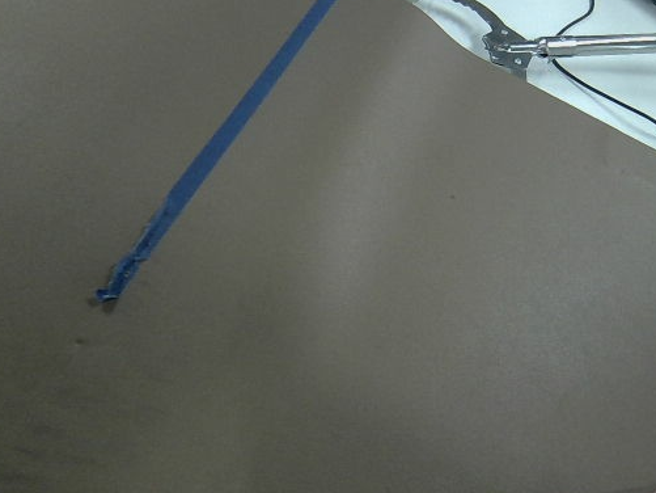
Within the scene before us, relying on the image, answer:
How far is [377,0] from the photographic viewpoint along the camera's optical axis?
393 mm

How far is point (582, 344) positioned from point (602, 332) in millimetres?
16

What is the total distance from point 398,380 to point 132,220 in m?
0.140

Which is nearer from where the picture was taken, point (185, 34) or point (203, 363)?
point (203, 363)

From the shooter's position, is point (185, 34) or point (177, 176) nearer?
point (177, 176)

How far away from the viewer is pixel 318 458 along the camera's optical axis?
250 millimetres

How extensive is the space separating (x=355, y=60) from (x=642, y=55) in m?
0.416

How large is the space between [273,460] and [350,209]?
0.418ft

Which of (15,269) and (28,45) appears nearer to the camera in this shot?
(15,269)

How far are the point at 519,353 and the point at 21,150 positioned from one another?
25.2 centimetres

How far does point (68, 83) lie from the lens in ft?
1.007

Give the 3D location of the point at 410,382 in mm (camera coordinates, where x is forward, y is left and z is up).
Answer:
(274, -37, -61)

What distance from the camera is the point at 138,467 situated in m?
0.233

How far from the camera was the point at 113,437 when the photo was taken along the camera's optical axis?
0.775 ft

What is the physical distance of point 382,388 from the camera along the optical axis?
27.0 cm

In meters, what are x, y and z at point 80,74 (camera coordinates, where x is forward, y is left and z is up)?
(0.311, 0.124, 0.087)

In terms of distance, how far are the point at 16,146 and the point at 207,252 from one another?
99 mm

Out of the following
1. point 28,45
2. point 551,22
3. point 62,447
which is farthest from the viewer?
point 551,22

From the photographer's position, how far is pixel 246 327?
0.269 metres

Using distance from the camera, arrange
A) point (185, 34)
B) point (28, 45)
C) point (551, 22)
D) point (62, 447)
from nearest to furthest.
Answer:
point (62, 447) → point (28, 45) → point (185, 34) → point (551, 22)

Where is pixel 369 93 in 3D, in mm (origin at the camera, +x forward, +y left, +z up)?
(352, -24, 89)

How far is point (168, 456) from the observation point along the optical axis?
23.7 centimetres

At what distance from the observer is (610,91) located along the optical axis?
0.580 metres
